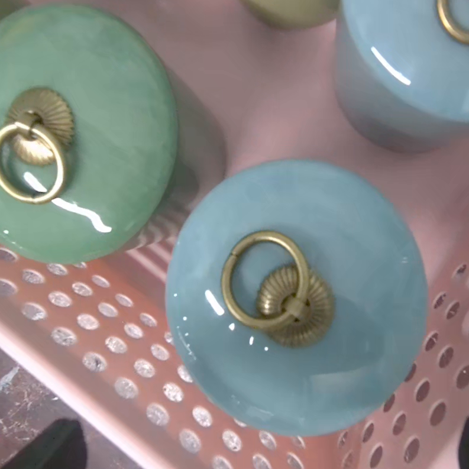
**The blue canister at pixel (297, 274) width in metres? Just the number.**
0.077

